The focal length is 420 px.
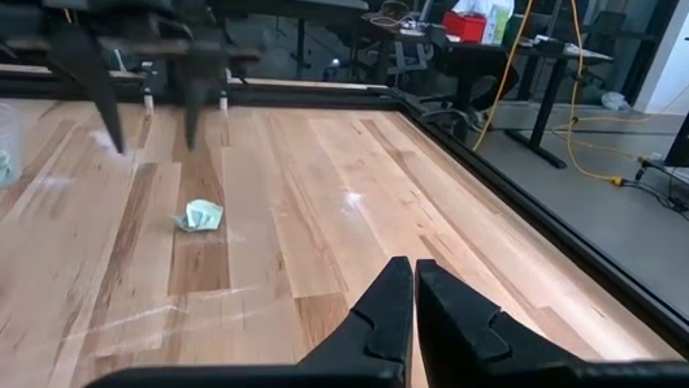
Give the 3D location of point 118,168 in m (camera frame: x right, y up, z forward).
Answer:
(-0.244, 0.027, 0.477)

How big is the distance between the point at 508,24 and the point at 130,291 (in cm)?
280.2

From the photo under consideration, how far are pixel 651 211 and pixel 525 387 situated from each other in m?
3.01

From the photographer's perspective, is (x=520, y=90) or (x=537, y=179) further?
(x=520, y=90)

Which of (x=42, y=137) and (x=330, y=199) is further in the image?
(x=42, y=137)

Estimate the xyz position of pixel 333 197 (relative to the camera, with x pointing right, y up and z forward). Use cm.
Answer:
(-1.1, -0.4, 47.0)

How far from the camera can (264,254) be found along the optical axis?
363 millimetres

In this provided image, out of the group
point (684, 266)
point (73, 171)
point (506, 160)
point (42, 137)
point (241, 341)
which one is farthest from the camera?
point (506, 160)

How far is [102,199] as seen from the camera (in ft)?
1.37

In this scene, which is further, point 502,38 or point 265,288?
point 502,38

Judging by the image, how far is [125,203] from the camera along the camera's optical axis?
0.41 meters

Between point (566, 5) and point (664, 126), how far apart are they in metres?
1.79

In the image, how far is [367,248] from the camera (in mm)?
387

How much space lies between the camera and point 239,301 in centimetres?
31.0

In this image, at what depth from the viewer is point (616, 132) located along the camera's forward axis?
12.010 feet

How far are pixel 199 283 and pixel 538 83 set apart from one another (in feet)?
12.35

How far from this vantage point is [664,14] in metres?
3.73

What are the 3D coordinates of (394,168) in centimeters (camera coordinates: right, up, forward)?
(6.8, 3.4, 56.0)

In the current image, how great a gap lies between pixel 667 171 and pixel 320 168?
3.07 metres

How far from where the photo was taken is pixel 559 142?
3.27 meters

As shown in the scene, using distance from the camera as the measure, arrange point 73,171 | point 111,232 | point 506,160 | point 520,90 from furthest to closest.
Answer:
point 520,90 → point 506,160 → point 73,171 → point 111,232

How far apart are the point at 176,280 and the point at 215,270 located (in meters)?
0.03

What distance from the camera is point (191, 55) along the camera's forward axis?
1.073 ft
